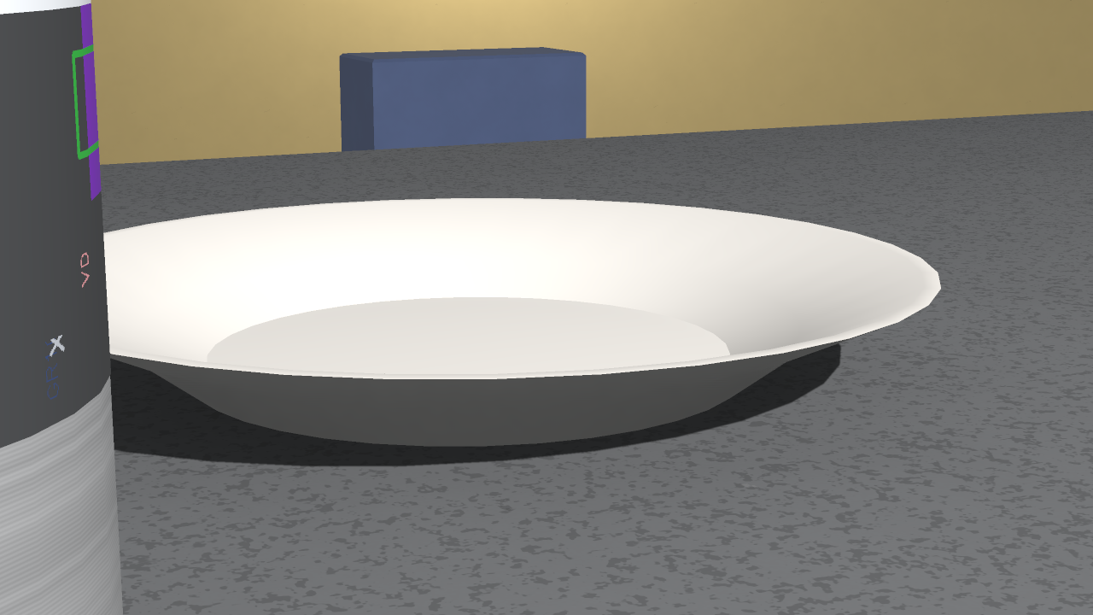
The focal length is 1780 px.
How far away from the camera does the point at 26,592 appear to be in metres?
0.159

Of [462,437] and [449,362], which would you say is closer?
[462,437]

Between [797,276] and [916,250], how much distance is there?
117mm

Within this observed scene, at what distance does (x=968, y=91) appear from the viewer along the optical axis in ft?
11.575

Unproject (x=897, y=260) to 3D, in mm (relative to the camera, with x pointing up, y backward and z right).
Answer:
(9, -352, 69)

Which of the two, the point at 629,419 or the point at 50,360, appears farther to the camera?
the point at 629,419

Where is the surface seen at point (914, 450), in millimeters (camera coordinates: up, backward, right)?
(-23, -293, 60)

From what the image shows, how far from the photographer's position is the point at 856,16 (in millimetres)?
3474

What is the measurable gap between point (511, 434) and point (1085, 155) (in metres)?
0.442

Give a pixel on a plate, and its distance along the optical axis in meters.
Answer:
(489, 313), 0.380 meters

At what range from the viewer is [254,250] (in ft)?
1.301

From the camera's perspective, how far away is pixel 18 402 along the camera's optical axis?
156mm

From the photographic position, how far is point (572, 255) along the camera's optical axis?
40.7cm

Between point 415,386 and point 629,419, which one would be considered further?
point 629,419

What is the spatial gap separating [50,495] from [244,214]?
250mm

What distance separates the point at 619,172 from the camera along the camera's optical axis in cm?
63.1

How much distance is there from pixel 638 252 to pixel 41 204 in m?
0.254

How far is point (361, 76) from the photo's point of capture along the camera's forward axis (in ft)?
7.521
